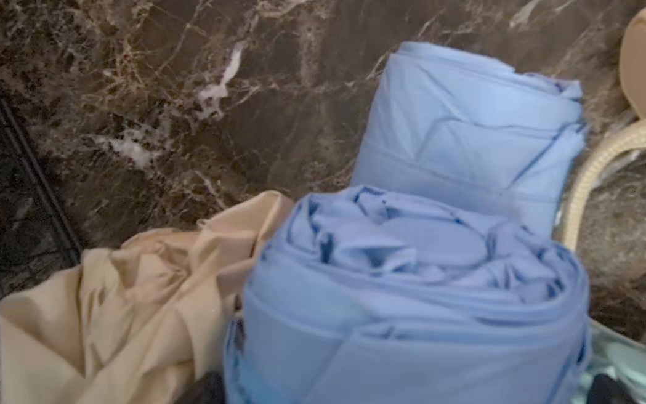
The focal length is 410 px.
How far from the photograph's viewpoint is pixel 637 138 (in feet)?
0.28

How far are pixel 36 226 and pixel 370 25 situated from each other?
162 millimetres

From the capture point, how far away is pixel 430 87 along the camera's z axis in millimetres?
94

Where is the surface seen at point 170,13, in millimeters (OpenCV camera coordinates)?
(-56, -68, 167)

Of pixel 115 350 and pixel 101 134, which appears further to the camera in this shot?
pixel 101 134

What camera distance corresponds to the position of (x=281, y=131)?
0.16m

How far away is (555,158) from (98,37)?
176 millimetres

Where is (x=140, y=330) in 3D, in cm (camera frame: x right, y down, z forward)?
(-4.1, 2.8, 11.1)

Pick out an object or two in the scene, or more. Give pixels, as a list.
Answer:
- blue umbrella (404, 324)

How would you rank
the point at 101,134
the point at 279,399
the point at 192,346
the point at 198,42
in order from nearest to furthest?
the point at 279,399, the point at 192,346, the point at 198,42, the point at 101,134

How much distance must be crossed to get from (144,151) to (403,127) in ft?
0.39

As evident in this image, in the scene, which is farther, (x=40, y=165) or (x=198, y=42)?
(x=40, y=165)

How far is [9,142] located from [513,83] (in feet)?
0.68

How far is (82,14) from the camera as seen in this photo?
0.596 ft

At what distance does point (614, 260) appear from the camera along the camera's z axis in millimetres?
121

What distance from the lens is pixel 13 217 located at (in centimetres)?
20.8

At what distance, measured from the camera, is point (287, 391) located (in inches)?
2.87

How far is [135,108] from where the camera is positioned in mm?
179
